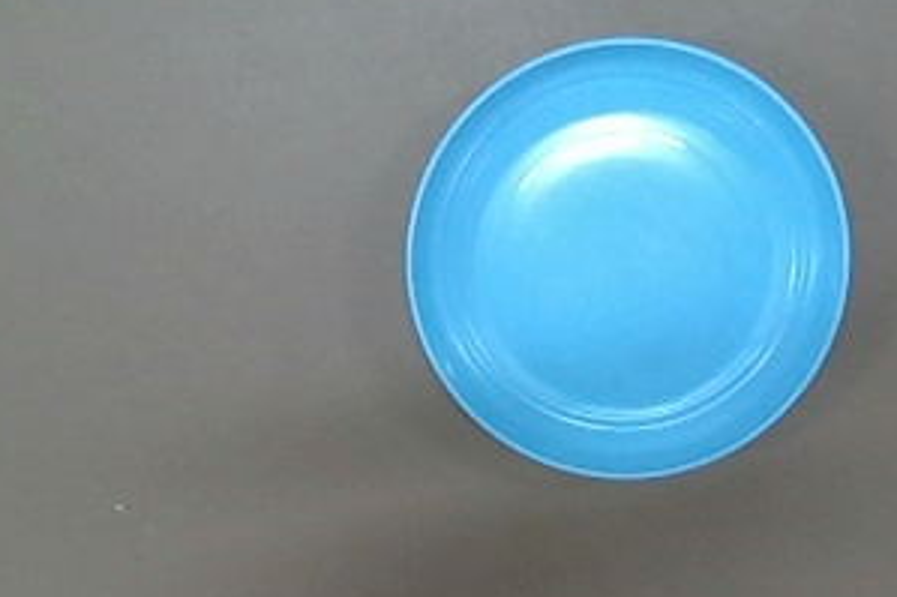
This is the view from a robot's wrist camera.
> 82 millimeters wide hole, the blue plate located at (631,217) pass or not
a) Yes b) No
b
